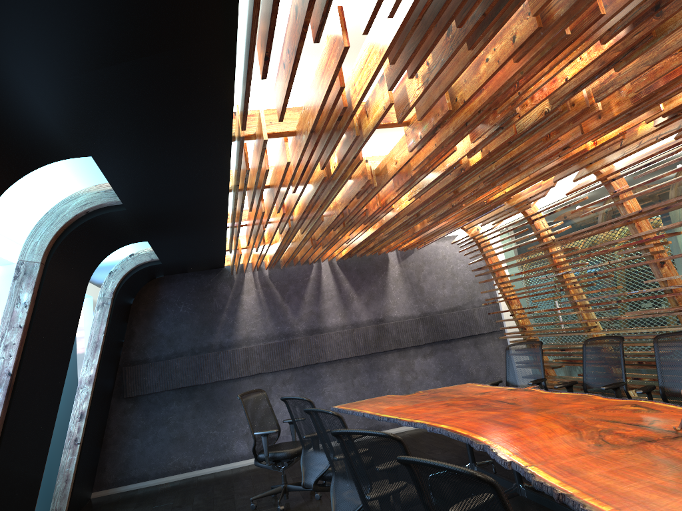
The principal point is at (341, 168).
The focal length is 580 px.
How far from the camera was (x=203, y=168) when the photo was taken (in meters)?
4.30

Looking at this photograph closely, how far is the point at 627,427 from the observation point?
3.87m

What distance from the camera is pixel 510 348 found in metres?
7.57

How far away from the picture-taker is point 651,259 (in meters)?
5.84

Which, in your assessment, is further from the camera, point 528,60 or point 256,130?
point 256,130

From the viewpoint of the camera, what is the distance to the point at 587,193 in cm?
826

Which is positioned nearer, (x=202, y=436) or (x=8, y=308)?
(x=8, y=308)

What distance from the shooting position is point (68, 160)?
5.17 m

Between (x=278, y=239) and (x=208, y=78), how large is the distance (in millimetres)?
4761

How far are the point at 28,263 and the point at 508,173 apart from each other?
4.37 metres

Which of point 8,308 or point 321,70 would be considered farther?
point 8,308

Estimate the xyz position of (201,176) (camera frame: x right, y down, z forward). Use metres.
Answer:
(-1.07, 0.07, 4.49)

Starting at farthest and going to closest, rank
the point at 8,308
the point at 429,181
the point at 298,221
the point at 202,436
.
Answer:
the point at 202,436 > the point at 298,221 > the point at 429,181 > the point at 8,308

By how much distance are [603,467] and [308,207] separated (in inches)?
135

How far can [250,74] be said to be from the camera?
2680mm

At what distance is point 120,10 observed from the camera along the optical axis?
2.26 metres

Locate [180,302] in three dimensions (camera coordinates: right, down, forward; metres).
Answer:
(-2.61, 2.19, 9.52)

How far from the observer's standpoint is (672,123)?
15.3 feet

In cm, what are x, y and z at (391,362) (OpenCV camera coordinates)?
(85, 330, 989)

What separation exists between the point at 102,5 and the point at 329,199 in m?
3.54

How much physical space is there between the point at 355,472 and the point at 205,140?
2150mm

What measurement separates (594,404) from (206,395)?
6.29 m

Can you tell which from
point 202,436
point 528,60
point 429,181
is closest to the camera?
point 528,60
